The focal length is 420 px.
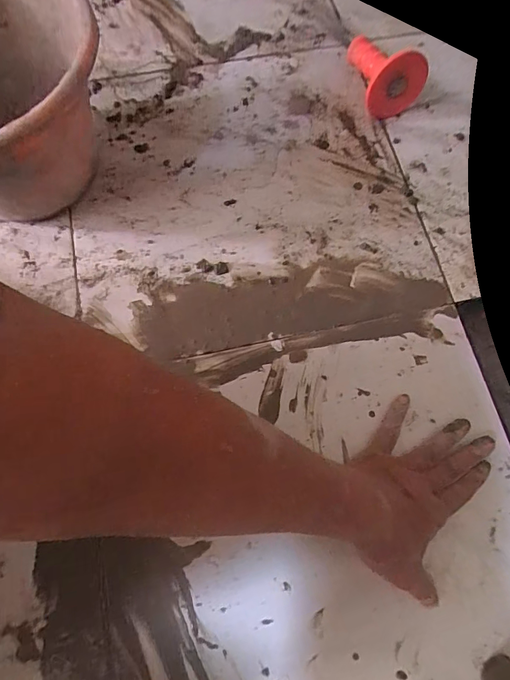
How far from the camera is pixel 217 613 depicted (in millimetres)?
357

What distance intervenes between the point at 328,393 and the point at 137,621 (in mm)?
263

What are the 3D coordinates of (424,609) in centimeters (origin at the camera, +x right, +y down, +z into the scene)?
(14.6, 23.2, 36.0)

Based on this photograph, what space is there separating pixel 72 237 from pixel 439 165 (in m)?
0.45

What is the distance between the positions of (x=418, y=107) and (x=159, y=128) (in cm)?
33.2

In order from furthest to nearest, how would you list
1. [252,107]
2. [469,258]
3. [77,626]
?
[252,107] > [469,258] > [77,626]

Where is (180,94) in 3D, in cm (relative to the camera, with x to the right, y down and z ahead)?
(-9.5, -31.6, 53.7)

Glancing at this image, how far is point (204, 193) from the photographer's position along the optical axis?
49.5 centimetres

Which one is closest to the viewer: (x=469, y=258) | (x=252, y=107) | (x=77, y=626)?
(x=77, y=626)

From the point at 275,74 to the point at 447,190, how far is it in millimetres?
270

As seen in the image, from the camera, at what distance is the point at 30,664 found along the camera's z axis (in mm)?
346

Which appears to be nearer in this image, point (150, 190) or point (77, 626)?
point (77, 626)

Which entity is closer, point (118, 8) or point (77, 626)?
point (77, 626)

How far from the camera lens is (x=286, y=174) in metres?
0.51

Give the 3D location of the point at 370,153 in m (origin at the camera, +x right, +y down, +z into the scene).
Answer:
(0.143, -0.231, 0.517)

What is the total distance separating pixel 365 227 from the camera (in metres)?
0.48

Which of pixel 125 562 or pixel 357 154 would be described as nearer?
pixel 125 562

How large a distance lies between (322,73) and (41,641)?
0.69 meters

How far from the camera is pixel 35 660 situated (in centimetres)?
34.6

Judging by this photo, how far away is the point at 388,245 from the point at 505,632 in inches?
15.02

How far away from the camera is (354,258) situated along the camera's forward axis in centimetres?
47.1

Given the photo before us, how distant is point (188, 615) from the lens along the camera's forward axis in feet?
1.17

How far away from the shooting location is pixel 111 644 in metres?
0.35
